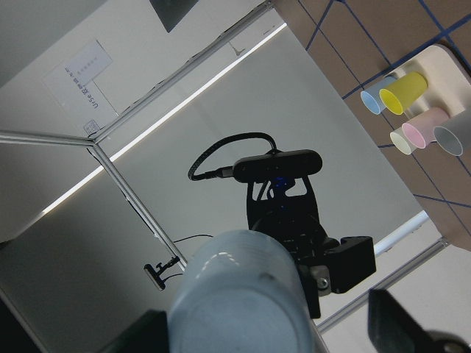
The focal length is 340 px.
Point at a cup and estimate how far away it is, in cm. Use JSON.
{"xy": [398, 95], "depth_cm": 78.5}
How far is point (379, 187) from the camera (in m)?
2.489
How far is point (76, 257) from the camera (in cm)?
254.2
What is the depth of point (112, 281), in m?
2.533
